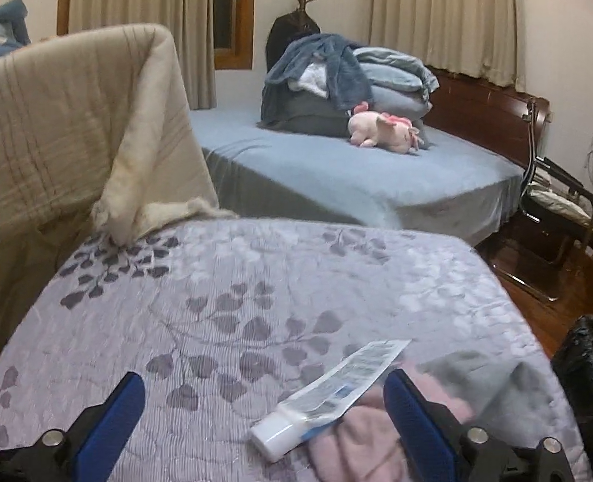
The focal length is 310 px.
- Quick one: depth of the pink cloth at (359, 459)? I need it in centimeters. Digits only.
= 13
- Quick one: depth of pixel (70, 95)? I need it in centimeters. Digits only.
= 29
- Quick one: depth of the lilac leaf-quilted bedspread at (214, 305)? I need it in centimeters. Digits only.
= 27
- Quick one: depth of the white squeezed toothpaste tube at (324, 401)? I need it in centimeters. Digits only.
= 18
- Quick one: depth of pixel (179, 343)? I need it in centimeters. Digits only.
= 23
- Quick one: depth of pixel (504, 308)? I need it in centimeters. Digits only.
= 30
